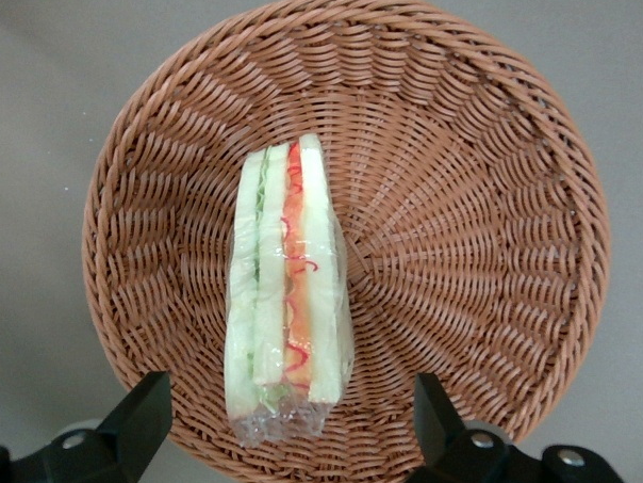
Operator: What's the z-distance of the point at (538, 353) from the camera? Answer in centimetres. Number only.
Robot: 24.0
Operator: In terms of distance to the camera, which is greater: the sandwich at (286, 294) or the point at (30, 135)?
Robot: point at (30, 135)
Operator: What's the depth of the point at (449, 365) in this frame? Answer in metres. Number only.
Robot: 0.279
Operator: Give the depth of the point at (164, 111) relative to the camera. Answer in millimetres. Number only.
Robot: 225
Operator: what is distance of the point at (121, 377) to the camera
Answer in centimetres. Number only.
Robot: 24.9
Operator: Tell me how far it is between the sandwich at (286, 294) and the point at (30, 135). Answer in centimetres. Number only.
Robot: 22.7
